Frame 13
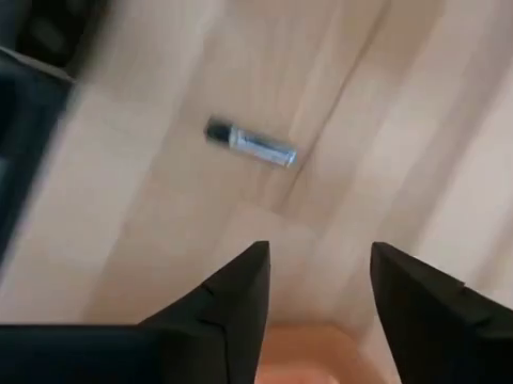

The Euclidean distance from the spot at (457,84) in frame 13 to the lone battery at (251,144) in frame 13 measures 101 mm.
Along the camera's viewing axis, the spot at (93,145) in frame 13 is 157 mm out.
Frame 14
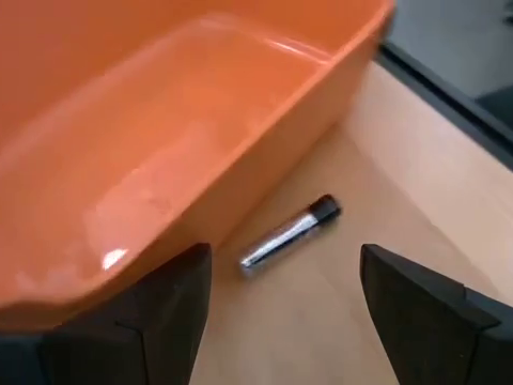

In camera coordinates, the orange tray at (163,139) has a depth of 183 mm.
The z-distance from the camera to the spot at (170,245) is 90 mm.
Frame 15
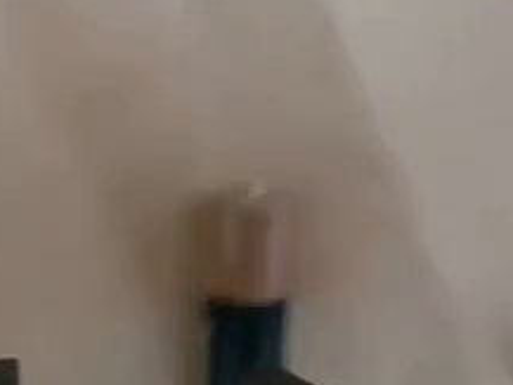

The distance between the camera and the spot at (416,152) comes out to 134 mm.
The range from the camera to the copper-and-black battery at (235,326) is 127 mm.
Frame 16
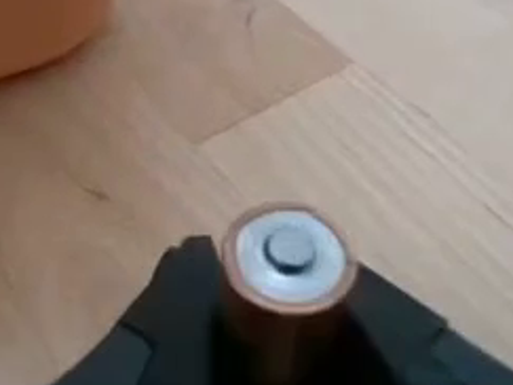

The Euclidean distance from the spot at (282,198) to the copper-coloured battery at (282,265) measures 60 mm.
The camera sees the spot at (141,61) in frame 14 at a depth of 220 mm.
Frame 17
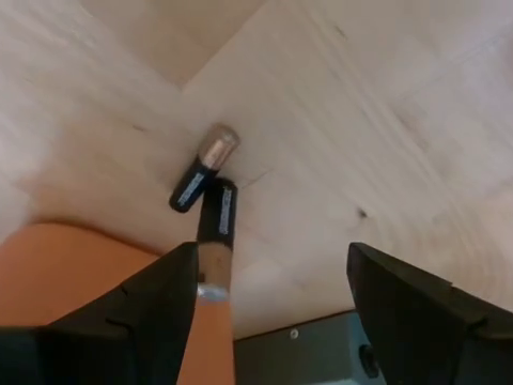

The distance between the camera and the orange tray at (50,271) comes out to 144 mm.
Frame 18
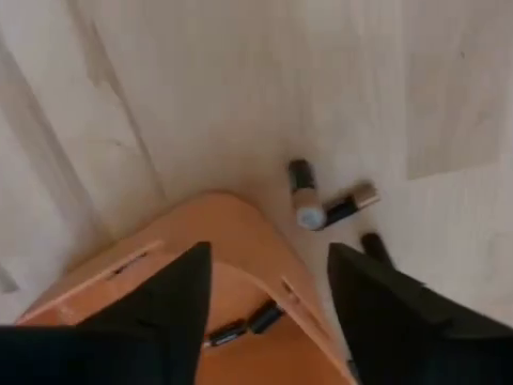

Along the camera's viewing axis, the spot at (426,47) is 160 mm out.
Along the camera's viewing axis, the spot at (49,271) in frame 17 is 143 mm out.
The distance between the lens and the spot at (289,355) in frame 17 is 227 mm.
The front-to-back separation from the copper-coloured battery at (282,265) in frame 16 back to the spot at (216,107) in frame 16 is 73 mm.
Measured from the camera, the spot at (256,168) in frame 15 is 126 mm away.
